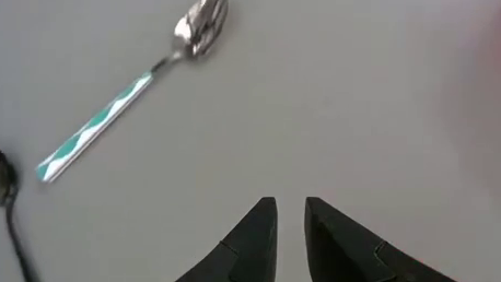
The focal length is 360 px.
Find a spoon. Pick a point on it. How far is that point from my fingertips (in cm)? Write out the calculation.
Where the fingertips would meet: pixel (297, 214), depth ~ 10.9 cm
Spoon: pixel (198, 26), depth ~ 26.7 cm
Ahead = object depth - fingertip depth = 26.7 - 10.9 = 15.8 cm
Right of the fingertips ~ -5.9 cm
Down from the fingertips ~ -11.5 cm
Straight-line distance = sqrt(ahead**2 + right**2 + down**2) = sqrt(15.8**2 + (-5.9)**2 + (-11.5)**2) = 20.4 cm
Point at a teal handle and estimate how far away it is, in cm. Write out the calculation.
Position in the image: (53, 166)
Edges: (40, 178), (151, 73)
Size in the image = sqrt((151 - 40)**2 + (178 - 73)**2) = 153 px
Real size ~ 12.4 cm
Distance = focal length * real size / size in the image = 360 * 12.4 / 153 = 29.2 cm
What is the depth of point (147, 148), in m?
0.275
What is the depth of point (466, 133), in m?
0.219
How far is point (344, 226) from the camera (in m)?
0.084
